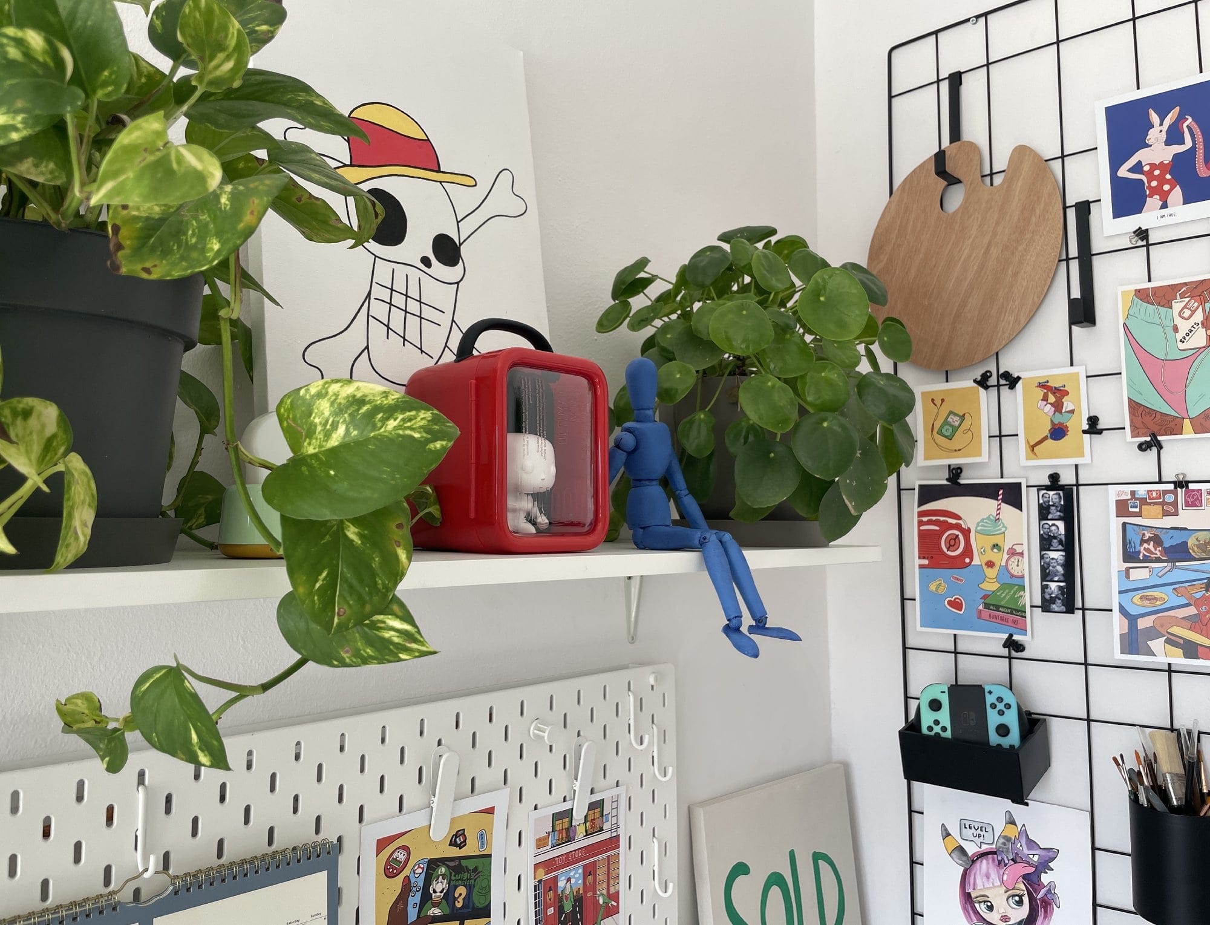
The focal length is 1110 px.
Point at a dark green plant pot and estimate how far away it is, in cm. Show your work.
Position in the image: (725, 477)
Opposite edges: (690, 395), (778, 545)
Size in the image = sqrt((778 - 690)^2 + (545 - 395)^2) = 174 px
Actual size ≈ 17.2 cm
Depth = focal length * actual size / size in the image = 1110 * 17.2 / 174 = 109.7 cm
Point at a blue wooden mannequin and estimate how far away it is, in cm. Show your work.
Position in the image: (657, 519)
Opposite edges: (625, 369), (758, 653)
Size in the image = sqrt((758 - 625)^2 + (653 - 369)^2) = 314 px
Actual size ≈ 27.7 cm
Depth = focal length * actual size / size in the image = 1110 * 27.7 / 314 = 97.9 cm
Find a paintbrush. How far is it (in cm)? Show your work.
Position in the image: (1170, 766)
Opposite edges: (1161, 729), (1178, 809)
Size in the image = sqrt((1178 - 1161)^2 + (809 - 729)^2) = 82 px
Actual size ≈ 8.2 cm
Depth = focal length * actual size / size in the image = 1110 * 8.2 / 82 = 111.0 cm
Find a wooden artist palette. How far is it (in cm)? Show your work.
Position in the image: (967, 256)
Opposite edges: (913, 362), (1025, 147)
Size in the image = sqrt((1025 - 913)^2 + (362 - 147)^2) = 242 px
Actual size ≈ 28.5 cm
Depth = focal length * actual size / size in the image = 1110 * 28.5 / 242 = 130.7 cm
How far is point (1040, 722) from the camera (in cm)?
123.0
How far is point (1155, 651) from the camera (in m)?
1.162
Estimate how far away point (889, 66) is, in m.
1.426
